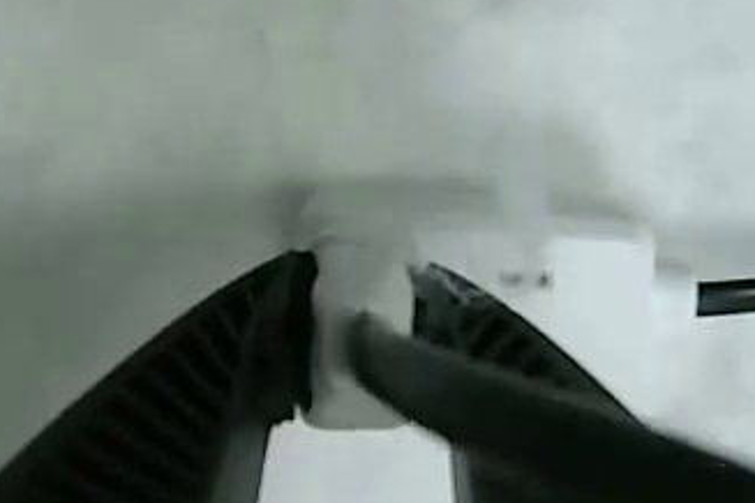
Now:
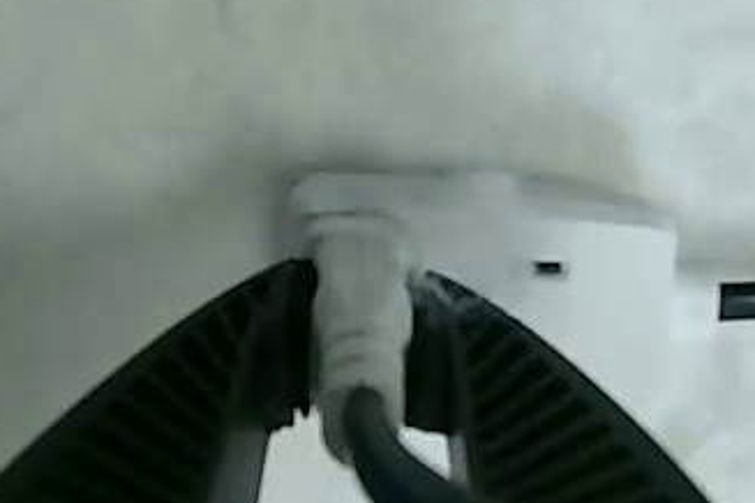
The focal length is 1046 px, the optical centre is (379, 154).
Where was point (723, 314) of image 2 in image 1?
[701, 310]
